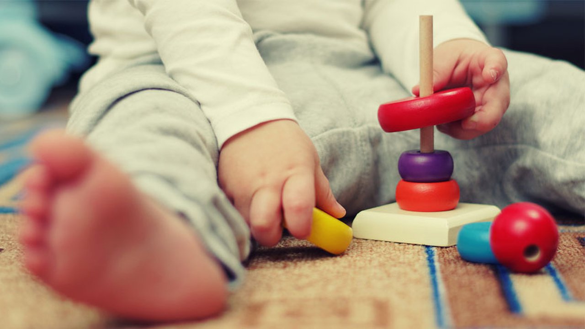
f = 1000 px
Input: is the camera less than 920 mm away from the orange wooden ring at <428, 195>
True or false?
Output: True
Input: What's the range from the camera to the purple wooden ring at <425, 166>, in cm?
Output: 66.7 cm
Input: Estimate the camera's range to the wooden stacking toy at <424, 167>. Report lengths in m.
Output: 0.668 m
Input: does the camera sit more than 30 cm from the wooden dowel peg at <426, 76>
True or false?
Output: True
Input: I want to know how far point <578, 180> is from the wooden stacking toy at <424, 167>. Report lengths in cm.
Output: 11.0 cm
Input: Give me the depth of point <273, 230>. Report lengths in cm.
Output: 58.0 cm
